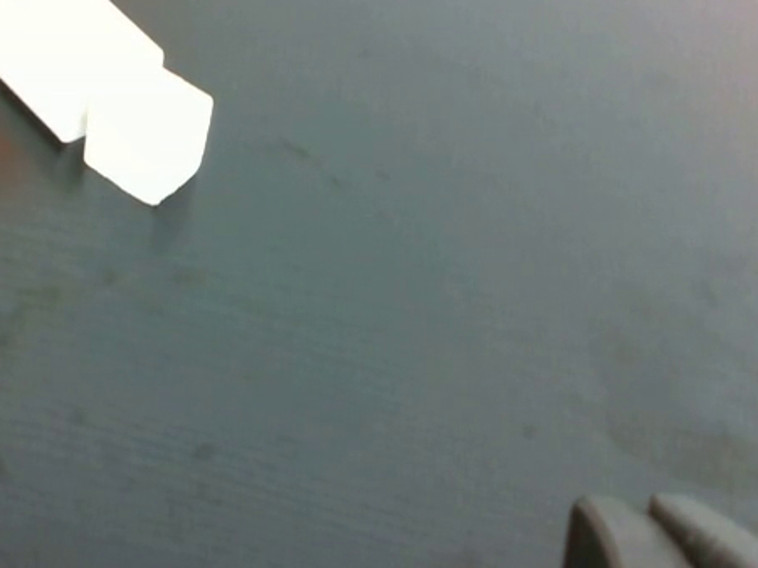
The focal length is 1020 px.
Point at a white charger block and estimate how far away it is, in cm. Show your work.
Location: (57, 41)
Edge pixels: (14, 90), (107, 0)
Size in pixels = sqrt((107 - 14)^2 + (90 - 0)^2) = 129 px
True size: about 4.7 cm
Distance = focal length * true size / size in pixels = 1020 * 4.7 / 129 = 37.2 cm
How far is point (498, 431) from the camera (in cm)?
32.4
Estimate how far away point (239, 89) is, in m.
0.398
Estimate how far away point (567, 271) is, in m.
0.372
